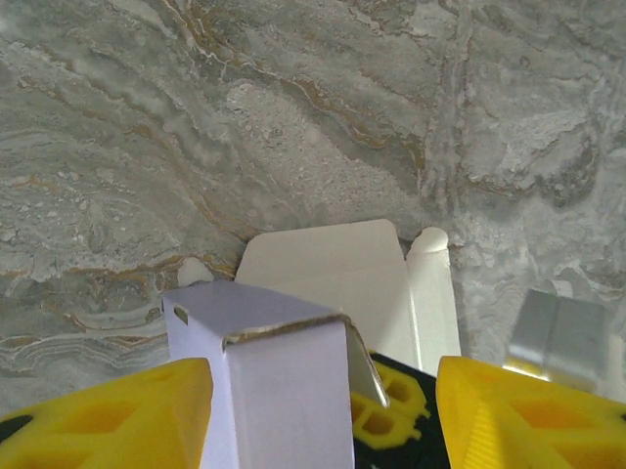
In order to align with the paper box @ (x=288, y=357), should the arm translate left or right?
left

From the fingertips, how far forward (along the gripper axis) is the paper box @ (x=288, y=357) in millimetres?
18 millimeters

